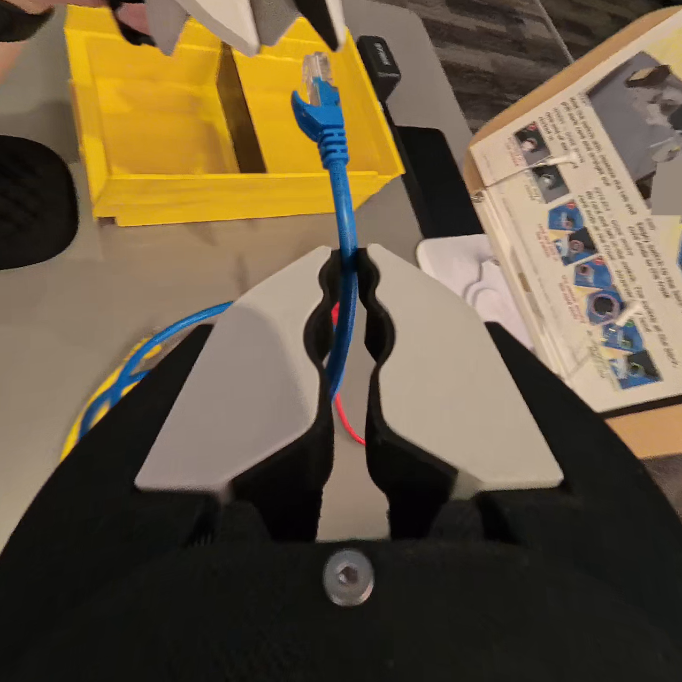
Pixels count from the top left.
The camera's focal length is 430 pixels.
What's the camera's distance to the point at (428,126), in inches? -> Depth: 24.8 in.
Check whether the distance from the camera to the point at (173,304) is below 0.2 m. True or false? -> False.
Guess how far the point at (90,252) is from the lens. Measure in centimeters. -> Estimated at 39.5 cm.
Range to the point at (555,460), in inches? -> About 2.8 in.
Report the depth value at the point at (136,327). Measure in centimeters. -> About 39.5 cm from the camera.
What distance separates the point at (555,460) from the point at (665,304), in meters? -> It comes to 0.358 m.
